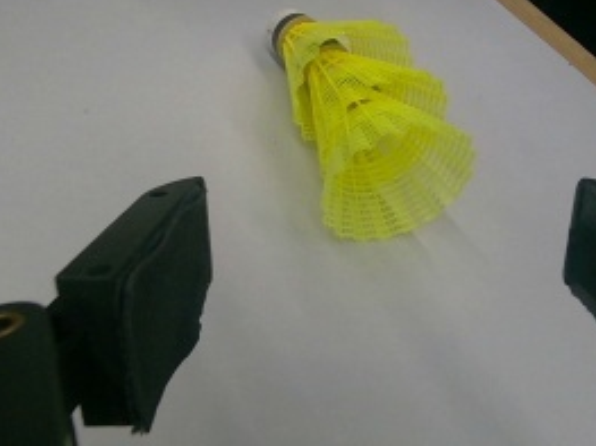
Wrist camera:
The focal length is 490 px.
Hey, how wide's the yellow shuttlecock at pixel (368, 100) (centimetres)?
Around 6.5cm.
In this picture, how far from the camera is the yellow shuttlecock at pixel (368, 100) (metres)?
Around 0.199m.
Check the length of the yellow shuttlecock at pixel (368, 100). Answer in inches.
Around 3.9in.
